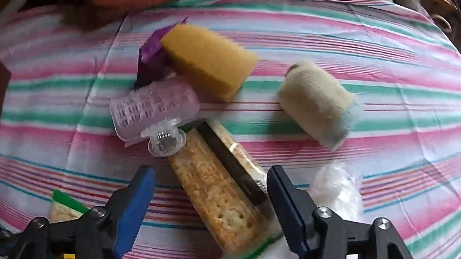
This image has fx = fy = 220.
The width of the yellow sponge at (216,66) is 4.2 cm.
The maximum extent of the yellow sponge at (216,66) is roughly 6.6 cm.
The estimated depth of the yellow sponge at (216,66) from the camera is 15.0 cm.
